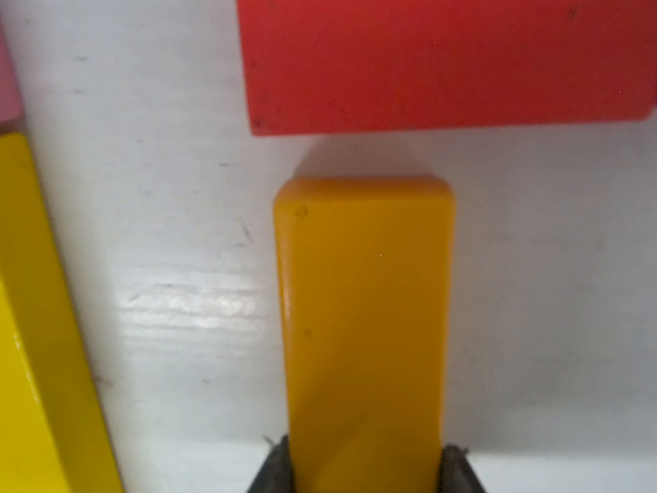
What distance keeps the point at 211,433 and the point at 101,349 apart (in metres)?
0.03

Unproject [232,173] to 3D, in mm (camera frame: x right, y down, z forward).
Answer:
(-18, -13, 84)

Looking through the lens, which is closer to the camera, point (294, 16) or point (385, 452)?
point (294, 16)

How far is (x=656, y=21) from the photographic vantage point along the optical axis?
0.06m

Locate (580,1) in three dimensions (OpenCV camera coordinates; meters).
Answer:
(0.034, -0.031, 0.057)

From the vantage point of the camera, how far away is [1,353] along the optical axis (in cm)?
8.5

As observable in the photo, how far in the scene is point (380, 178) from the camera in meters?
0.08

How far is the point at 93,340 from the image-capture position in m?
0.10

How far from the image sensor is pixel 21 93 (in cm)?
8.2

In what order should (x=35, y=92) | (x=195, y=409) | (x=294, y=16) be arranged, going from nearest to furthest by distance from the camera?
(x=294, y=16), (x=35, y=92), (x=195, y=409)

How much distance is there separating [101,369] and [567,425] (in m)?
0.10

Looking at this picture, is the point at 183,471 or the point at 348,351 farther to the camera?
the point at 183,471

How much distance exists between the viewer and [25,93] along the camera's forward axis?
8.2cm

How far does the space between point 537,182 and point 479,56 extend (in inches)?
1.19

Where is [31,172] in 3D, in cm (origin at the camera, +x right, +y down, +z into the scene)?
(-5.4, -1.3, 8.5)

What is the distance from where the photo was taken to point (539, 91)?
62 millimetres

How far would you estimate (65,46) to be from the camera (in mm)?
78

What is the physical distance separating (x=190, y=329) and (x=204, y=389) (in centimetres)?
1.4

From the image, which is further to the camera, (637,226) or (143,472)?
(143,472)

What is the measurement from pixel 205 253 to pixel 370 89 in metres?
0.05

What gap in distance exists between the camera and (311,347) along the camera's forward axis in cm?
7.7

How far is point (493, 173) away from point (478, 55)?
2.6cm

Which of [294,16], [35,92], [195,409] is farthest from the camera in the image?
[195,409]
